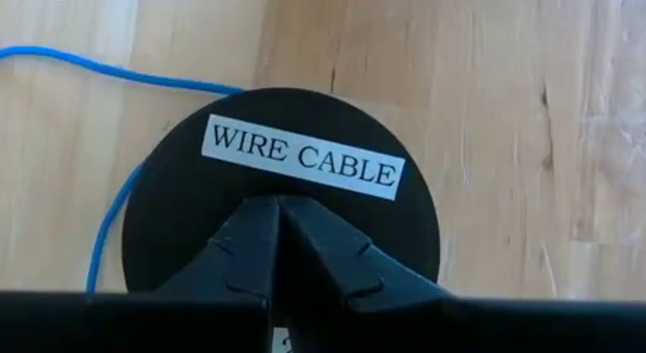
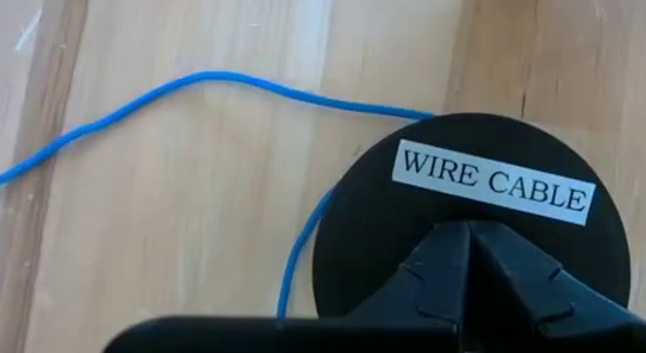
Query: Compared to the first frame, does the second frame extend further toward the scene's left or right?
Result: left
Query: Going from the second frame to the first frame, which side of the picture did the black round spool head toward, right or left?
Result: left
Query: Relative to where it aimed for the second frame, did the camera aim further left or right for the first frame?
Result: right
